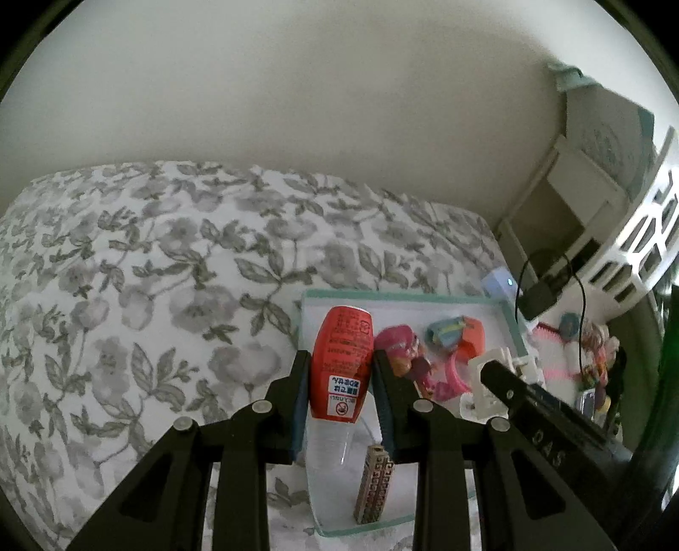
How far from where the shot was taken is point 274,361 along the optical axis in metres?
0.24

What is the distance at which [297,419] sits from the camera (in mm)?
81

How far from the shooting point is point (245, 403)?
211 millimetres

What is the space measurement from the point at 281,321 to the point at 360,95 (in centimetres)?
39.2

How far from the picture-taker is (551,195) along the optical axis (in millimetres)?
408

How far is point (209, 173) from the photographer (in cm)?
38.0

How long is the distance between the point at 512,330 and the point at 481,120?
0.40 m

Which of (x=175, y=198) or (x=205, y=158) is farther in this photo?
(x=205, y=158)

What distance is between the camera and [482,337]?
0.26m

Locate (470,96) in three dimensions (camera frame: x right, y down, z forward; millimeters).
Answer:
(245, -361, 336)

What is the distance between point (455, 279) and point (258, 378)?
302 mm

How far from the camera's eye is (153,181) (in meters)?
0.34

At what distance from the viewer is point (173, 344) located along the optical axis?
0.22 m

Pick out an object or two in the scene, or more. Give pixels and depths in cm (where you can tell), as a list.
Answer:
- grey floral cover (170, 276): 26.0 cm
- metal watch band (374, 488)
- small red-labelled bottle (342, 365): 10.7 cm

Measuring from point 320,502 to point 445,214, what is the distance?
19.67 inches

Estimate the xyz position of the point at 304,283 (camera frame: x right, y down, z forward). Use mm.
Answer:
(-38, -9, 297)

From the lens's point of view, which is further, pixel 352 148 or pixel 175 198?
pixel 352 148

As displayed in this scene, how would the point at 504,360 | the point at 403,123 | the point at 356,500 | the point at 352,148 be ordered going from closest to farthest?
the point at 504,360 < the point at 356,500 < the point at 403,123 < the point at 352,148
